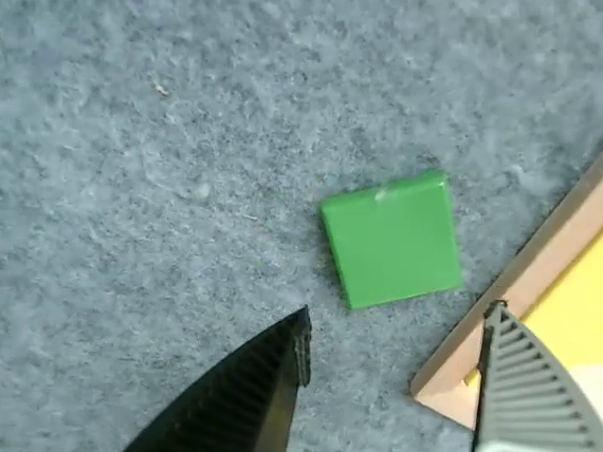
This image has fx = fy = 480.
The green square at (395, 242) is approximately 0.036 m in width.
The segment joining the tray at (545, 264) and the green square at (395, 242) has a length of 0.045 m.
